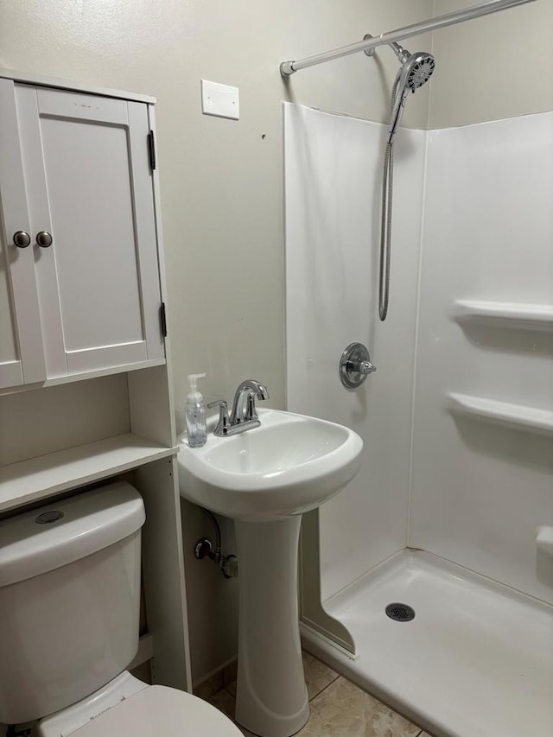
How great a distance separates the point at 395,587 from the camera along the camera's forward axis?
7.04ft

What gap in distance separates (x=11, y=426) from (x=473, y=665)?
1.55 metres

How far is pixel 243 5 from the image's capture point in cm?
145

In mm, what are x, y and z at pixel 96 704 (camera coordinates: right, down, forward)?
(-401, 748, 1229)

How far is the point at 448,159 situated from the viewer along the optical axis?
2021 mm

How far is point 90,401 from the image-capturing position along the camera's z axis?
4.43 ft

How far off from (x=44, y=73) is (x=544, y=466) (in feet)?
6.20

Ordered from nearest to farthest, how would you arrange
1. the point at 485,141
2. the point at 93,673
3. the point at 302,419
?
the point at 93,673 < the point at 302,419 < the point at 485,141

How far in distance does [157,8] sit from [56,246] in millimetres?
663

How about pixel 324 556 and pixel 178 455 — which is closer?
pixel 178 455

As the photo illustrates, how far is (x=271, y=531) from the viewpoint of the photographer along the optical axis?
1.43 metres

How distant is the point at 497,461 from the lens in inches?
81.4

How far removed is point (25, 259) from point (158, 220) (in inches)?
11.5

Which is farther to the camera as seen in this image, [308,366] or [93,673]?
[308,366]

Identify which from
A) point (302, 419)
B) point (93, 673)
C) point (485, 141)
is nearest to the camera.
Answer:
point (93, 673)

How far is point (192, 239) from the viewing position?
145 centimetres

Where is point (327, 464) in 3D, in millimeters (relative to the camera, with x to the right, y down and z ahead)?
(116, 220, 1268)

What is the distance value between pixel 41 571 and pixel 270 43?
4.71ft

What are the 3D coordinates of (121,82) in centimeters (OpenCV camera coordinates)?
(-35, -65, 125)

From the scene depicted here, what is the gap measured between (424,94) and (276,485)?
1605 mm

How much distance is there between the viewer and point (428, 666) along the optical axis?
175 cm

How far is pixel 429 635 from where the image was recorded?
190cm

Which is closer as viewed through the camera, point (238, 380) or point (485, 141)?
point (238, 380)
